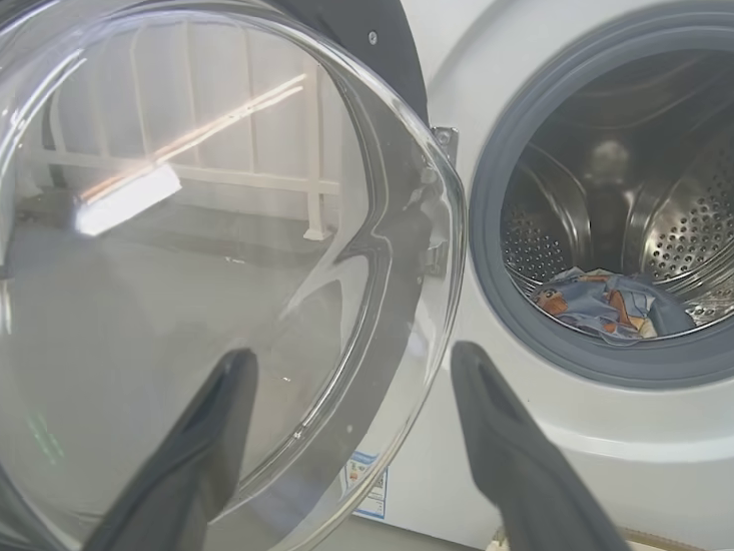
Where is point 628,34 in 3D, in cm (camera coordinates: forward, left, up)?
(34.8, -19.0, 17.5)

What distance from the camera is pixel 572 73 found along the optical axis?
36.7cm

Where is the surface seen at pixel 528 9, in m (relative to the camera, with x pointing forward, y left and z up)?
(0.359, -0.121, 0.198)

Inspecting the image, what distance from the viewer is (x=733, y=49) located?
1.095 ft

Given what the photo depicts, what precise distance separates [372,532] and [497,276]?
398 millimetres

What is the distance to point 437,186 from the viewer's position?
0.273 meters

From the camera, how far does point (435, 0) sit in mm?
361

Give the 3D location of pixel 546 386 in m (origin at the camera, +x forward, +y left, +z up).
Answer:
(0.495, -0.182, -0.112)

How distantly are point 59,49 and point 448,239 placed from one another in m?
0.209

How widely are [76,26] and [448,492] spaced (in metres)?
0.568

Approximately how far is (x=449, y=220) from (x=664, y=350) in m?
0.322

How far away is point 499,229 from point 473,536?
386 mm

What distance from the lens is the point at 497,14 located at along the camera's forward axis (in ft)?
1.186

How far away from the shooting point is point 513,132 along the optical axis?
0.397 m

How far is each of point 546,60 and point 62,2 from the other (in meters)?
0.331

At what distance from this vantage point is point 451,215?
281 millimetres

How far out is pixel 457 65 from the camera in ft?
1.270

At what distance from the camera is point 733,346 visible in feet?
1.404
